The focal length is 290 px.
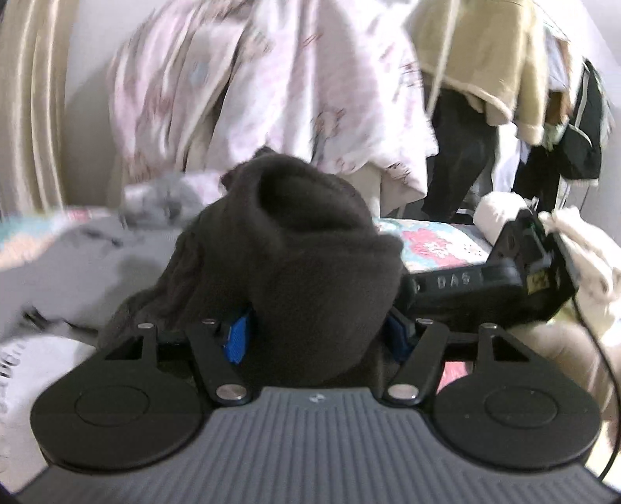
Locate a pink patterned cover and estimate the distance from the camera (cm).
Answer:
(272,76), 48.3 cm

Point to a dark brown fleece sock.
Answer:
[304, 248]

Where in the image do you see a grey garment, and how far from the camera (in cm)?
(76, 264), 25.8 cm

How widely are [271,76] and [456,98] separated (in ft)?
2.423

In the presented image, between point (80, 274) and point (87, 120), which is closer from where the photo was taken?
point (80, 274)

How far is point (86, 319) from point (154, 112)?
51.0cm

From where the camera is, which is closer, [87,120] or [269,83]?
[269,83]

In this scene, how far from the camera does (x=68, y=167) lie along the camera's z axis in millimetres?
724

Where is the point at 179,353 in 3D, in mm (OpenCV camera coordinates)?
(-41, 32, 83)

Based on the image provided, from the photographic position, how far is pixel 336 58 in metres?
0.500

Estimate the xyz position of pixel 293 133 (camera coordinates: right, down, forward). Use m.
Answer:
(-0.034, -0.225, 0.530)

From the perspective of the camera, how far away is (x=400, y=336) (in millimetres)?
99

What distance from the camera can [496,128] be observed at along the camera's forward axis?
0.910 metres

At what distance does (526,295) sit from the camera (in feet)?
0.525

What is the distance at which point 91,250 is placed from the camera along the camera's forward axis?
11.42 inches

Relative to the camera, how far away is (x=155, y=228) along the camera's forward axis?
0.361m

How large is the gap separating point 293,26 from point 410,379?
0.653 m

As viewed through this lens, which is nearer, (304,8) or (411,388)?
(411,388)

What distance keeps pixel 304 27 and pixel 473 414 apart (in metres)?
0.669

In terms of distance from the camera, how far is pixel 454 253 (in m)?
0.557
